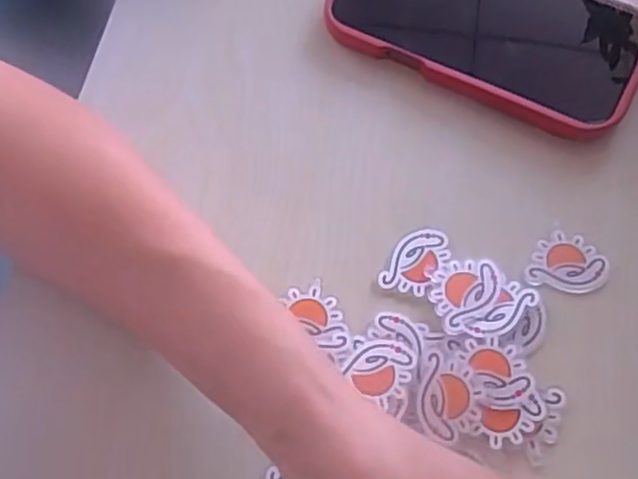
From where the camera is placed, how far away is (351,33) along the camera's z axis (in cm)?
36.7

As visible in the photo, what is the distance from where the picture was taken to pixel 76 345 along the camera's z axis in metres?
0.308

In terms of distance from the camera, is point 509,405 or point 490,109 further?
point 490,109

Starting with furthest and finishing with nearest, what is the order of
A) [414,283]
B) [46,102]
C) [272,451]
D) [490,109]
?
[490,109] > [414,283] > [46,102] > [272,451]

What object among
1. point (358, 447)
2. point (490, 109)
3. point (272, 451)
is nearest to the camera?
point (358, 447)

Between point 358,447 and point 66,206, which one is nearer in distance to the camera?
point 358,447

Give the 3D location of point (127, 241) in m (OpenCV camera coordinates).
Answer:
(-0.073, 0.001, 0.259)

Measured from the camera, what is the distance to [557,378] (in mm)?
305

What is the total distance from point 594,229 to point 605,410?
0.086 metres

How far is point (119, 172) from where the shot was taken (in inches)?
10.83

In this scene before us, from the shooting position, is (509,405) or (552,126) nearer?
(509,405)

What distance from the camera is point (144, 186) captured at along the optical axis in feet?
0.898

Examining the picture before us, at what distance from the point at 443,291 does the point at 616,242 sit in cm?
9.0

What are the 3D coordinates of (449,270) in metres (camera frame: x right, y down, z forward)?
(0.062, 0.015, 0.322)

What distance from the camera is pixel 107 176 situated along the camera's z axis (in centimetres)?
27.4

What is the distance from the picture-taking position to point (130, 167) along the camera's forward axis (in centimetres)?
27.8

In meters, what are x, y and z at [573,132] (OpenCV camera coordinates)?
(0.129, -0.054, 0.346)

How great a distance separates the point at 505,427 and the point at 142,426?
0.160 meters

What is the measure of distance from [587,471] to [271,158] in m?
0.209

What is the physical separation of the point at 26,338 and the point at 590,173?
280 mm

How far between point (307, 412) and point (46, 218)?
0.131 meters

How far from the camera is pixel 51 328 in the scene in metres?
0.307

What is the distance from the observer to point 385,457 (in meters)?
0.218
